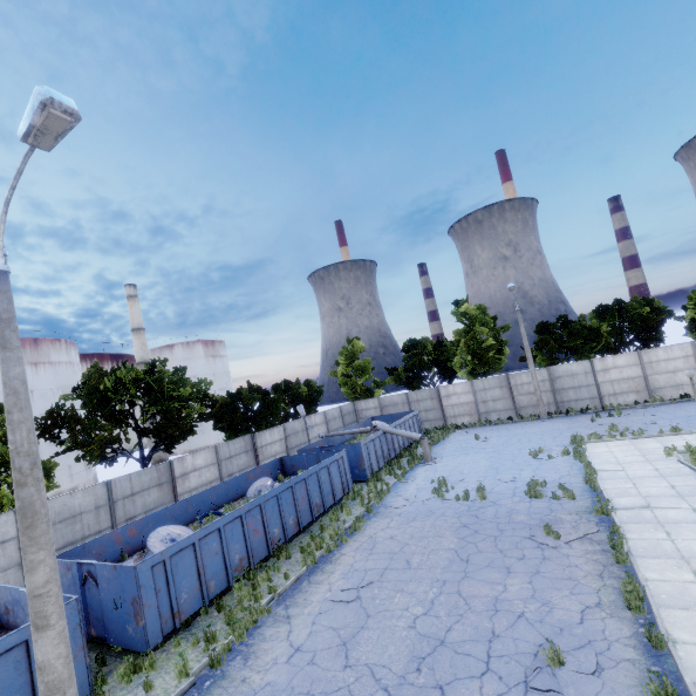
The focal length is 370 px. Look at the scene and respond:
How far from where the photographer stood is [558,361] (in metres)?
33.9

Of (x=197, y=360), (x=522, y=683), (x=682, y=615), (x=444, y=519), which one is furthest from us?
(x=197, y=360)

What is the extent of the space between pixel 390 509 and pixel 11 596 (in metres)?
12.6

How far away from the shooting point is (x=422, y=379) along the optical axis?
128 feet

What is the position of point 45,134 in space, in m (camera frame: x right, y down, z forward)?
(-4.18, -2.93, 5.14)

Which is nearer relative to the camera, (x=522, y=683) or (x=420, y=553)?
(x=522, y=683)

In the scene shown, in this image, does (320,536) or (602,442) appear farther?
(602,442)

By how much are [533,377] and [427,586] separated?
2280cm

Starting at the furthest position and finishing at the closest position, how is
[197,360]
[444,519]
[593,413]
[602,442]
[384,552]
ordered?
[197,360]
[593,413]
[602,442]
[444,519]
[384,552]

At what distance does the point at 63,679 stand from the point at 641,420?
27806mm

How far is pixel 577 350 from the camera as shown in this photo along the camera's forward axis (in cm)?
3188

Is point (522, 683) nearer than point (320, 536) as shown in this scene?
Yes

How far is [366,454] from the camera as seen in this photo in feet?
70.4

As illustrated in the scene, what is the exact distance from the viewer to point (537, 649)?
7135mm

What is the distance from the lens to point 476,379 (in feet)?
115

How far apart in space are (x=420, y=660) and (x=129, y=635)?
24.1 feet

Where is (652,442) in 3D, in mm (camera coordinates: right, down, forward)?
(14505, 4554, 18179)

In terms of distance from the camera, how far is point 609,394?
27.9m

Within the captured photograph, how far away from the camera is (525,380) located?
3016 cm

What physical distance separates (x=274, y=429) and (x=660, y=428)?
22.2 m

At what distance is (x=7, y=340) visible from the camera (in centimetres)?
569

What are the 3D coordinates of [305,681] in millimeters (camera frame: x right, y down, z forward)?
(-868, 6762, 7403)

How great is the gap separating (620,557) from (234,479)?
1517 centimetres
